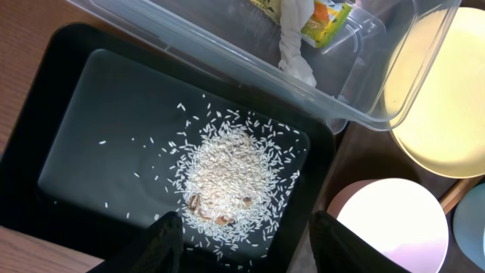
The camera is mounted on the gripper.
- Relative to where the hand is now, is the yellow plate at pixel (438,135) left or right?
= right
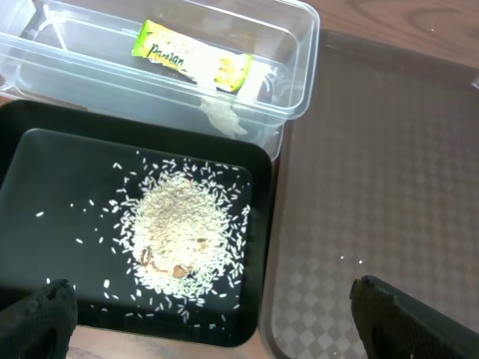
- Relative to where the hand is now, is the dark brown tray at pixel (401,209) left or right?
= right
